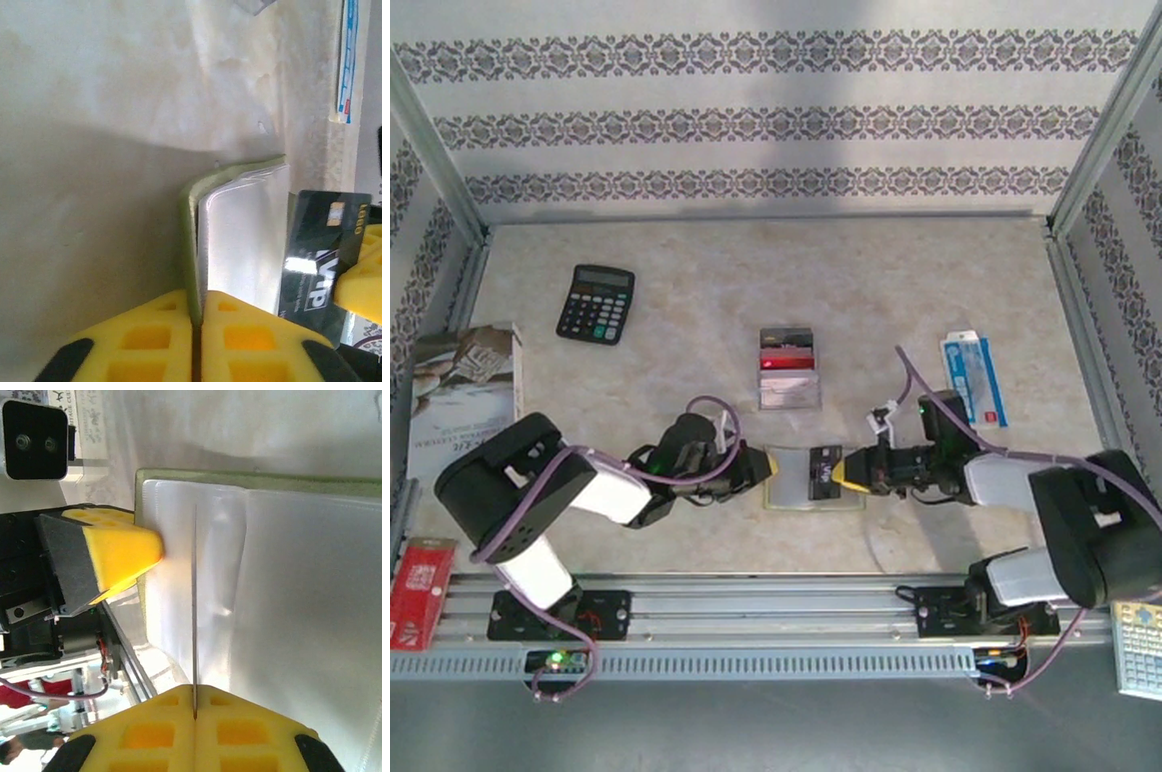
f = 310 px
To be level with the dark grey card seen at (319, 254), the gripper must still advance 2.0 in.
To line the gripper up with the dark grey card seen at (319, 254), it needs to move 2.3 in to the right.
